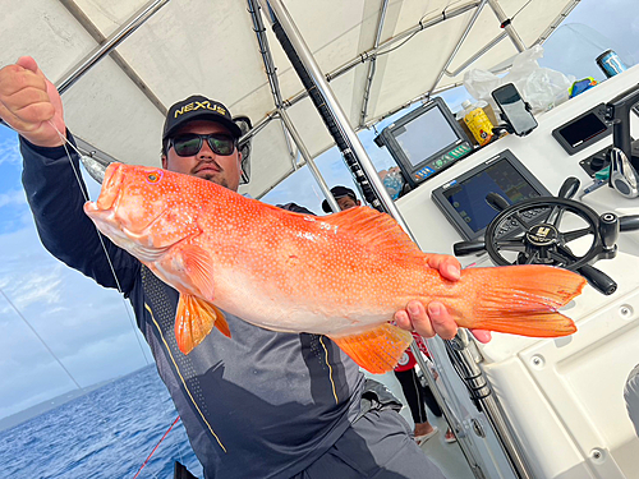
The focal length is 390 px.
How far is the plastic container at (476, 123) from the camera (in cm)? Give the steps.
Endpoints: (464, 101), (488, 143)
Physical size: about 14.6 cm
Size in the image = sqrt((488 - 464)^2 + (143 - 101)^2) = 48 px
Distance from the camera = focal length * physical size / size in the image = 390 * 14.6 / 48 = 118.6 cm
